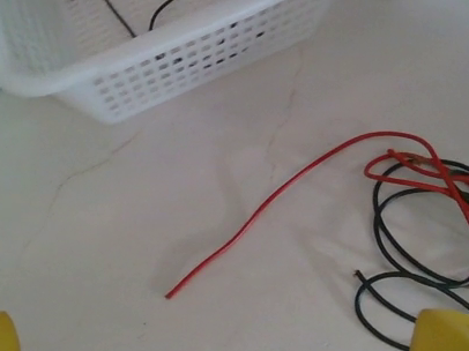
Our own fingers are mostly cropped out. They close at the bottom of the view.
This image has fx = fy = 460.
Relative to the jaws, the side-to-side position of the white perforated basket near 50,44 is 12 cm left.
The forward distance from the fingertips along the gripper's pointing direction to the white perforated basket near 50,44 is 29 cm.
